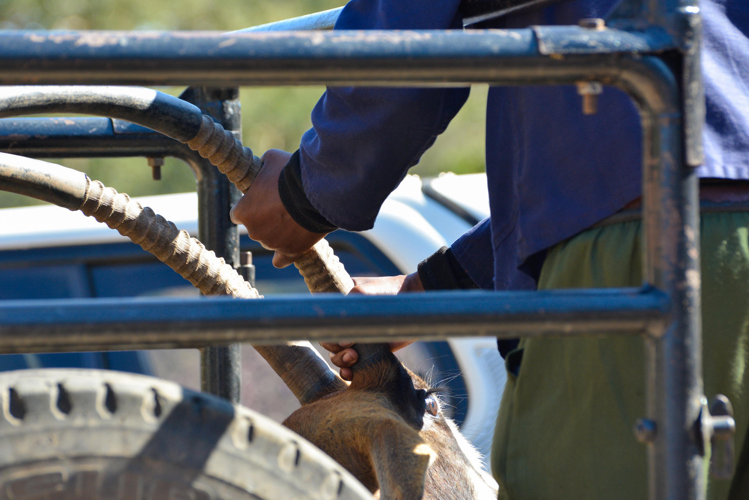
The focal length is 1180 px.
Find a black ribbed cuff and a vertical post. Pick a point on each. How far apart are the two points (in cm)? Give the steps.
Black ribbed cuff: pixel (300, 199), depth ~ 125.9 cm
Vertical post: pixel (220, 235), depth ~ 148.1 cm
Gap across the image ~ 12.0 cm
Depth gap = 148.1 - 125.9 = 22.2 cm
Straight-line distance = sqrt(gap across the image**2 + depth gap**2) = sqrt(12.0**2 + 22.2**2) = 25.2 cm
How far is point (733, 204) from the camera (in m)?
1.053
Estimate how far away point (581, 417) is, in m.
1.083
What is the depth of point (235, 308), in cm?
84.7
